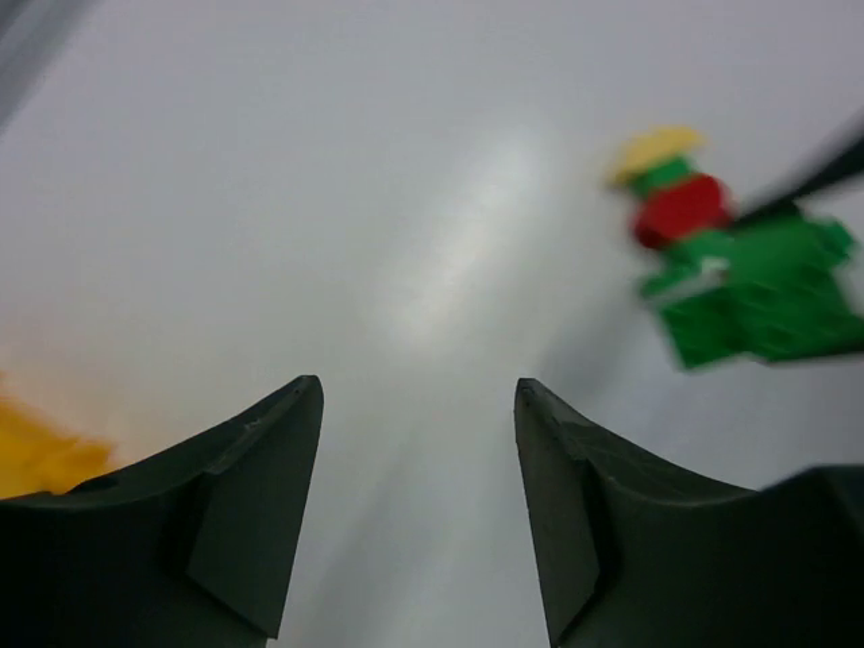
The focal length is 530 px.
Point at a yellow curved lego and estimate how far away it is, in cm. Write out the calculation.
Position in the image: (655, 147)
Edge pixels: (644, 133), (658, 162)
Size in the image = √((658 − 644)² + (162 − 133)²) = 32 px
Real size ≈ 2.3 cm
Depth = focal length × real size / size in the image = 530 × 2.3 / 32 = 38.1 cm
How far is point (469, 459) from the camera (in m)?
0.37
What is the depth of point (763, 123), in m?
0.41
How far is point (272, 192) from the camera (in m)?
0.37
